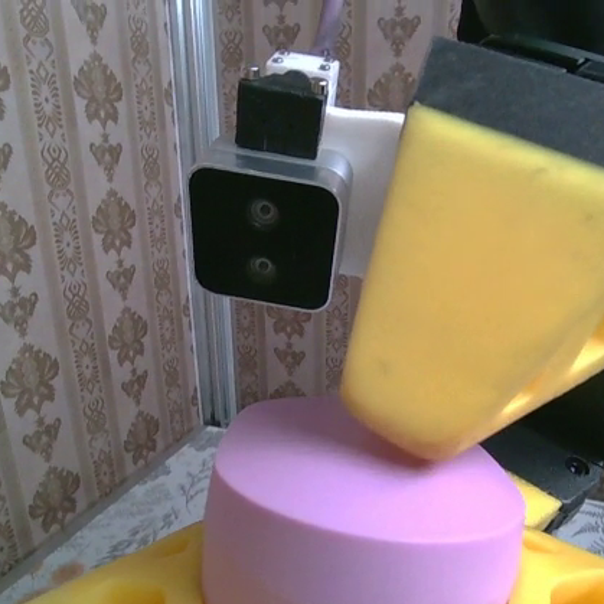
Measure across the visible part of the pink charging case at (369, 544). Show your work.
Actual size ≈ 3.5 cm
Endpoints: (203, 544), (519, 544)
Size in the image = 519 − 203 = 316 px
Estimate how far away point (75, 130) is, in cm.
56.2
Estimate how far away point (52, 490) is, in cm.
59.0
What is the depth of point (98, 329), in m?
0.625
